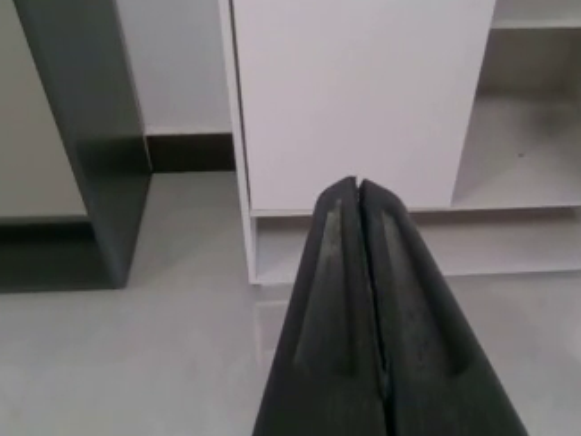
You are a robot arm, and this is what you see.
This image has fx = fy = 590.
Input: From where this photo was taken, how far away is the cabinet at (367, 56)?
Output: 550 mm
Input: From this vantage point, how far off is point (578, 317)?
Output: 745 mm
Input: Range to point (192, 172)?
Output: 954 mm
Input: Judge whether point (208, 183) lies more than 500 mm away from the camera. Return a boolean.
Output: true
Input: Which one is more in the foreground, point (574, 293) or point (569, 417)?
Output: point (569, 417)
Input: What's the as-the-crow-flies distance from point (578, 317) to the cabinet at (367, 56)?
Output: 456 mm
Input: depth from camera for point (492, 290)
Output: 782 mm
